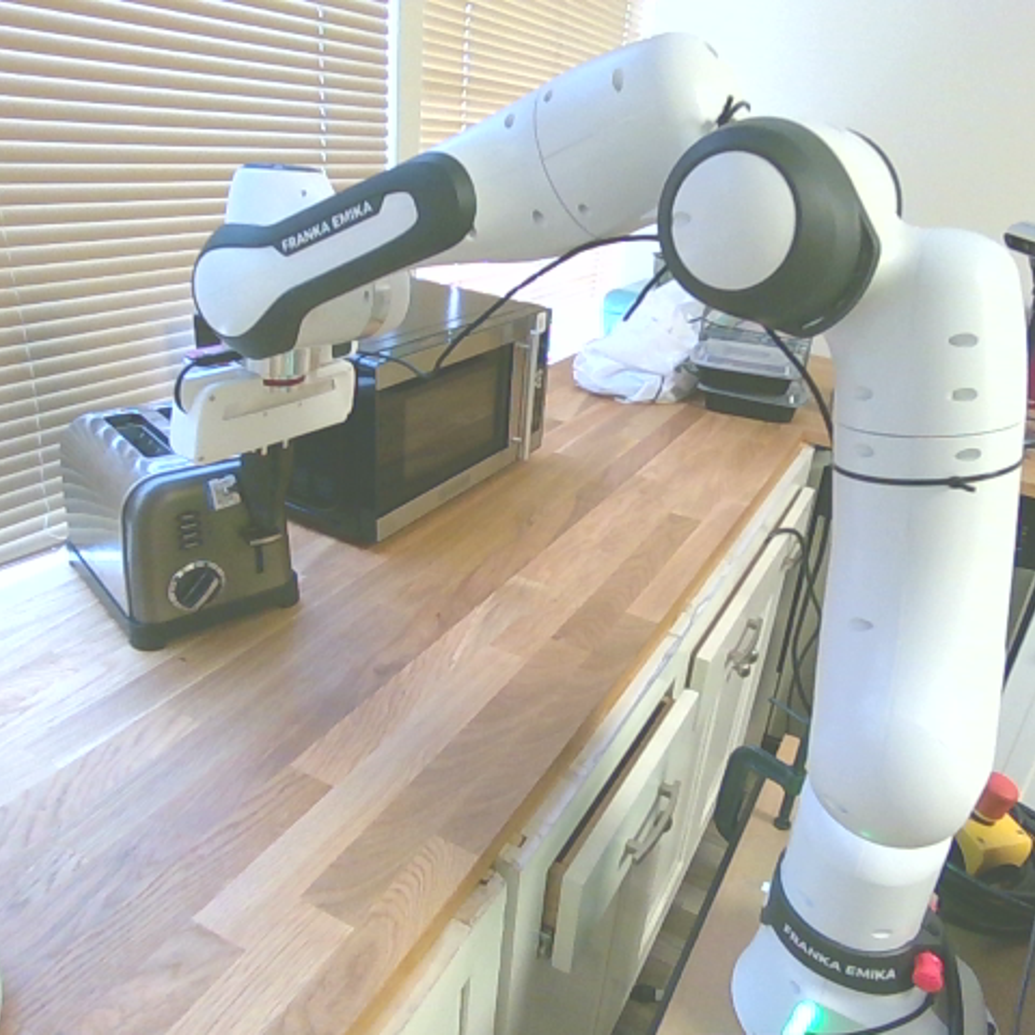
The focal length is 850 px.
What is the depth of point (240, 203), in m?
0.712
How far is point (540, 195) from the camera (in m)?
0.548
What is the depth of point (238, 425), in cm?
78.0
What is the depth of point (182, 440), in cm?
75.0
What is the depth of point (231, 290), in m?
0.618
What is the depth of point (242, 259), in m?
0.613
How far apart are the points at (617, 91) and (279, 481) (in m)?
0.535
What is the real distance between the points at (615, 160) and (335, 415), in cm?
47.9
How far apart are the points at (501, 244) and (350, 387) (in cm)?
37.0
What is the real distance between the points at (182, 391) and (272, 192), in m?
0.183
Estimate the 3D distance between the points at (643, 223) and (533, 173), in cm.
7.8
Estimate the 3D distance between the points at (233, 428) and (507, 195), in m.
0.373
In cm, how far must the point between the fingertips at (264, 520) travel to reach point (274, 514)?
1.6
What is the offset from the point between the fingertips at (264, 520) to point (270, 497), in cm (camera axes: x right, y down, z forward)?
1.5, -2.4, -2.1
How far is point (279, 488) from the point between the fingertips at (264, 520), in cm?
4.2
